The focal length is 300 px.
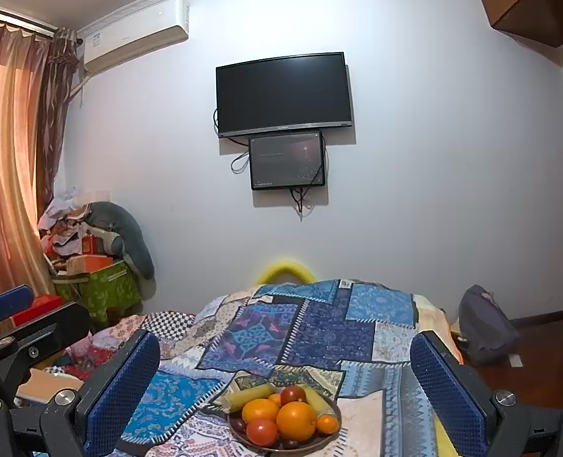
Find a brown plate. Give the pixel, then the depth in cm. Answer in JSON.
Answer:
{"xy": [322, 443], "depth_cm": 36.7}

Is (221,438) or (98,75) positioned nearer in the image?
(221,438)

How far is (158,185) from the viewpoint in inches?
69.58

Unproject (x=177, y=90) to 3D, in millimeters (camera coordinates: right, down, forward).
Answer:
(-654, -881, 1679)

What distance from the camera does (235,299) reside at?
97.2 centimetres

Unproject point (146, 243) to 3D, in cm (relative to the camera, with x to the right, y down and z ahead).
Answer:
(-88.1, 8.4, 182.5)

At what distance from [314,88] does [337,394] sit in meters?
1.459

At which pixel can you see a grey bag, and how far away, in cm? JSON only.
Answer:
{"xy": [486, 323], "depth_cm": 130.3}

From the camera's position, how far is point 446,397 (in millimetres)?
71

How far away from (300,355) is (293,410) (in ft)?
0.891

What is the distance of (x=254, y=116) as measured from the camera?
5.108 ft

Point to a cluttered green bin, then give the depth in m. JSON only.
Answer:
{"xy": [98, 289], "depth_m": 1.438}

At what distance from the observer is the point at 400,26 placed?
141.8 centimetres

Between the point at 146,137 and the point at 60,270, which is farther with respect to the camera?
the point at 146,137

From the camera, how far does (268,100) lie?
1.536m

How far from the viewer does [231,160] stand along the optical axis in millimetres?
1682

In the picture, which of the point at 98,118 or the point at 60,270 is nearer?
the point at 60,270

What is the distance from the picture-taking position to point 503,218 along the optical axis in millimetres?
1472

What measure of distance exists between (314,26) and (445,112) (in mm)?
914

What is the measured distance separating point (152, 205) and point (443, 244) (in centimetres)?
178.3
